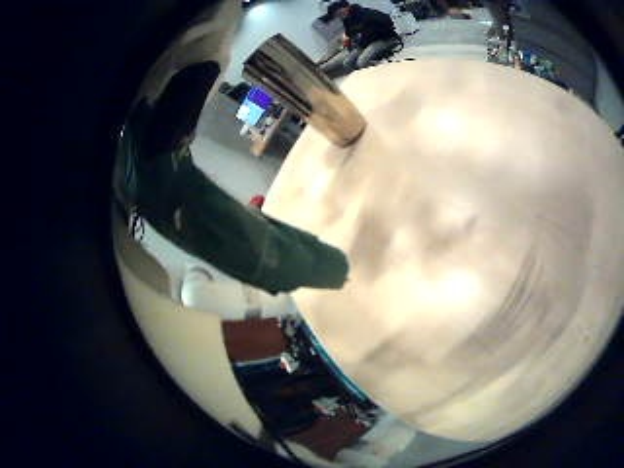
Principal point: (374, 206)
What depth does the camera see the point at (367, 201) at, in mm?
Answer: 215 mm
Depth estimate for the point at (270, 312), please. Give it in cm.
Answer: 28.7 cm
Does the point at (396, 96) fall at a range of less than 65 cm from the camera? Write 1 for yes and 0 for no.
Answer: 1
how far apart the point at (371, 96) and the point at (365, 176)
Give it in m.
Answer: 0.239 m
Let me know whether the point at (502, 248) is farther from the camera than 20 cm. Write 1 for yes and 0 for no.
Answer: 0
